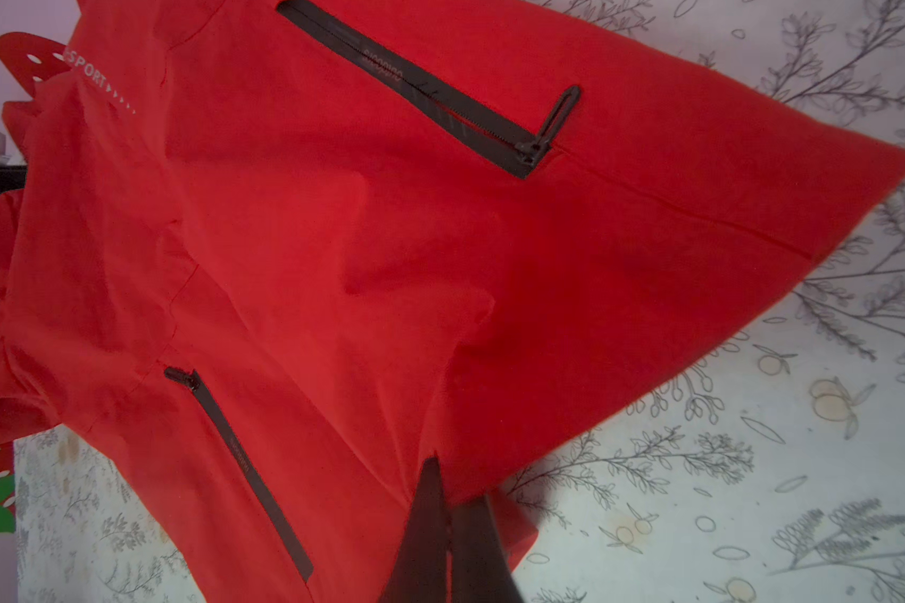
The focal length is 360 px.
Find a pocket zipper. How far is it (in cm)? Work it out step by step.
Pixel: (189, 380)
Opposite edges: (176, 368), (313, 569)
Size in pixels = √((313 - 176)² + (569 - 368)²) = 243 px
True size ≈ 16.9 cm
Depth = focal length × true size / size in pixels = 360 × 16.9 / 243 = 25.0 cm
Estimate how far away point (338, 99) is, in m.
0.179
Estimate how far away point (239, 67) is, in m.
0.199
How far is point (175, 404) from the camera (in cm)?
27.9
